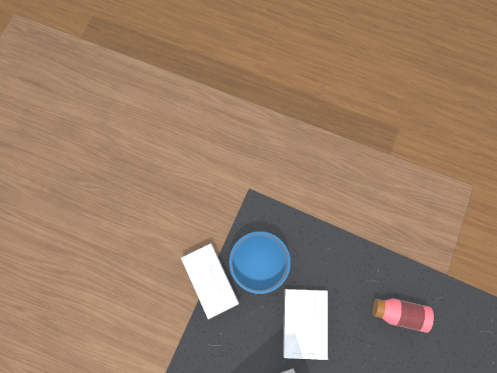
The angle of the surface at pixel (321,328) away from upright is 90°.
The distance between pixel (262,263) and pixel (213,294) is 0.104 metres.
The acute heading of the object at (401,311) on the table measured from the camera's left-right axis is 13°.
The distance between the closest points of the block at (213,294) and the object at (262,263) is 0.011 metres.
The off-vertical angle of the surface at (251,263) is 90°.
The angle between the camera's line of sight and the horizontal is 78°.
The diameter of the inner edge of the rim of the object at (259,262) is 0.098 metres.
